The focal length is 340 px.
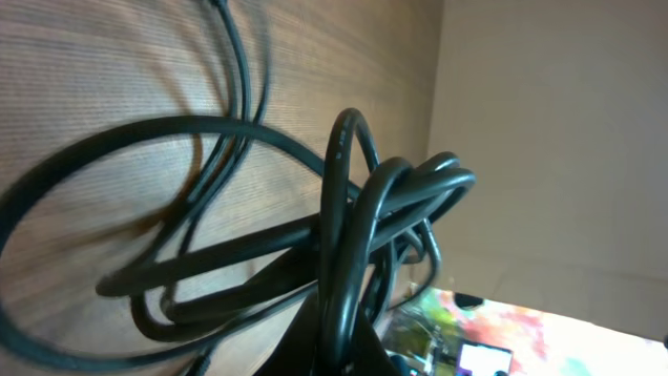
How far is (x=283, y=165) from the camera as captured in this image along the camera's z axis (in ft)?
0.92

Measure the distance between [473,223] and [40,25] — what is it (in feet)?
2.98

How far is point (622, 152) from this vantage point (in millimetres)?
732

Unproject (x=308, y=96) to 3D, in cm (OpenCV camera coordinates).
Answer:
(-2.3, -8.1, 30.2)

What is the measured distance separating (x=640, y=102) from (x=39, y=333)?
3.214 ft

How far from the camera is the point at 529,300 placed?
0.85m

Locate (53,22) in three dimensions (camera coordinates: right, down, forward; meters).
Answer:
(-0.104, -0.062, 0.126)

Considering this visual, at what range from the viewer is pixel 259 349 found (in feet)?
0.95

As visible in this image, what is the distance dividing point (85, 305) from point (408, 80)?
575 millimetres

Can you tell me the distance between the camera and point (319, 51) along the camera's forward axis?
0.31 metres

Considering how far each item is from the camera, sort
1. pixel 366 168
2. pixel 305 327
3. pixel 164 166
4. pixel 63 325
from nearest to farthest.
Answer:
1. pixel 305 327
2. pixel 63 325
3. pixel 164 166
4. pixel 366 168

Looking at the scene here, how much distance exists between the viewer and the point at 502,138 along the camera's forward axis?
82.7 cm

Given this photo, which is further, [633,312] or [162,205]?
[633,312]

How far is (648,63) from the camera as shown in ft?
2.26

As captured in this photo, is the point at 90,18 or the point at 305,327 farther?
the point at 90,18

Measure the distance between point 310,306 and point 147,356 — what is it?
0.16 m

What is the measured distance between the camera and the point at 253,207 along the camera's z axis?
10.00 inches

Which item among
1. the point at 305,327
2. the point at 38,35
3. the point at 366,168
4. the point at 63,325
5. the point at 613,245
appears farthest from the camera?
the point at 613,245

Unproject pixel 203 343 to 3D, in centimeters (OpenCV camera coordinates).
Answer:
(-8.6, 10.3, 22.2)

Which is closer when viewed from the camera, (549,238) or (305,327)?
(305,327)

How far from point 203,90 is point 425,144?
733 mm

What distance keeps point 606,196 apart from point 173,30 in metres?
0.91

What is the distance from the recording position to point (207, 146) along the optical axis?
20.4 centimetres
